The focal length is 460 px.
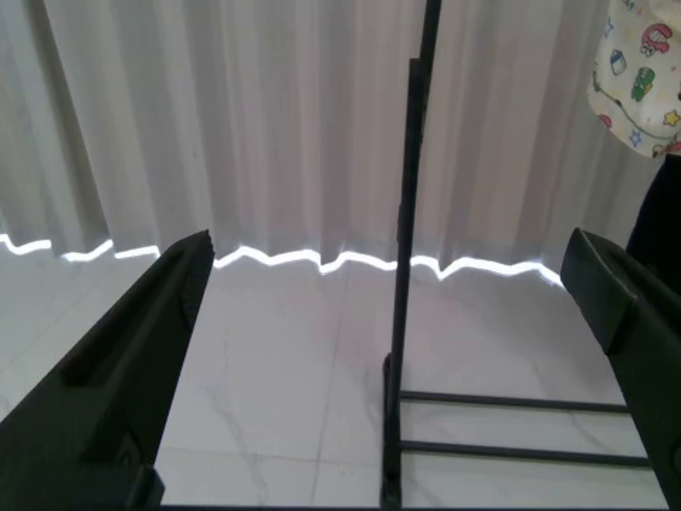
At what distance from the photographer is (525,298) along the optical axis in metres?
1.343

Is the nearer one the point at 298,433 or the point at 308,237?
the point at 298,433

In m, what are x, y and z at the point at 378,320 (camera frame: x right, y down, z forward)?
(0.103, 0.175, 1.258)

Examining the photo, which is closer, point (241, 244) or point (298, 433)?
point (298, 433)

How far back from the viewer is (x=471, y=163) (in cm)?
134.0

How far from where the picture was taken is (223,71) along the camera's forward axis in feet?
4.048

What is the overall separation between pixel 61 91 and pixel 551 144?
54.31 inches

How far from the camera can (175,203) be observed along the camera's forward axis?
145.4cm

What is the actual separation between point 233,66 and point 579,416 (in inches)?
47.27

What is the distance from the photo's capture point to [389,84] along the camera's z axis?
1.241 metres

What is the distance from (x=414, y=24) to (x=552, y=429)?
100.6cm

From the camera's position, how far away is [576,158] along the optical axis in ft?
4.134

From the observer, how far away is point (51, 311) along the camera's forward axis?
1.256 meters

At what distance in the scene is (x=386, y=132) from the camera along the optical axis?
131.1 centimetres

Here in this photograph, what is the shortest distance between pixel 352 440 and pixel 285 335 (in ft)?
1.155

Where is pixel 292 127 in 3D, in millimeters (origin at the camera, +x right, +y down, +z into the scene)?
(-133, -364, 1313)

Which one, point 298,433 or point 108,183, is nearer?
point 298,433

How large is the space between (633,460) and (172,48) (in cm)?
142.0

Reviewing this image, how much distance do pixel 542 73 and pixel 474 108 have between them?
188 mm

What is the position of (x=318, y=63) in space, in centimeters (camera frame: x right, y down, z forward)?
(-5.7, -50.6, 121.6)

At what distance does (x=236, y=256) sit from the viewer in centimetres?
150.7
